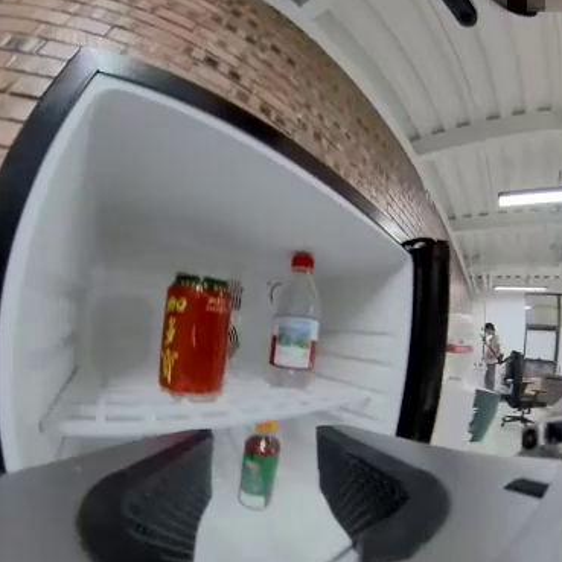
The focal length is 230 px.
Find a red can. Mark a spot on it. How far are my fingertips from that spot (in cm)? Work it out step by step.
Where the fingertips would meet: pixel (273, 421), depth ≈ 11.0 cm
Red can: pixel (195, 334), depth ≈ 20.0 cm
Ahead = object depth − fingertip depth = 20.0 − 11.0 = 9.0 cm
Right of the fingertips ≈ -6.3 cm
Down from the fingertips ≈ -3.7 cm
Distance = √(ahead² + right² + down²) = √(9.0² + (-6.3)² + (-3.7)²) = 11.6 cm
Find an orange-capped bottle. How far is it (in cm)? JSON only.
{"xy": [259, 466], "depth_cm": 29.3}
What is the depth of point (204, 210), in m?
0.218
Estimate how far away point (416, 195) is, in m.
1.353
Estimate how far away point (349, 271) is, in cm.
34.8
